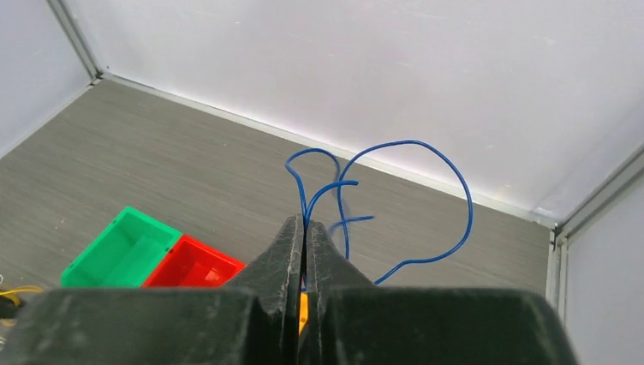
<question>Distance of the surface at <593, 286> from the lens? [cm] Number only.</question>
<answer>58.0</answer>
<question>How far away from the viewer does the surface at <131, 170> sit? [cm] Number only.</question>
<answer>77.1</answer>
<question>So how far is the surface at <593, 286> from the surface at <608, 15>? [cm] Number only.</question>
<answer>39.1</answer>
<question>Depth estimate for the surface at <608, 15>, please. [cm] Number only.</question>
<answer>46.8</answer>
<question>What's nearer the camera in this picture, the surface at <40, 42> or the surface at <174, 197>?</question>
<answer>surface at <174, 197></answer>
<question>Looking at this photo, what's the depth of the surface at <375, 247>? [cm] Number only.</question>
<answer>67.9</answer>
<question>Quick one: depth of the surface at <231, 171>? [cm] Number only.</question>
<answer>77.8</answer>
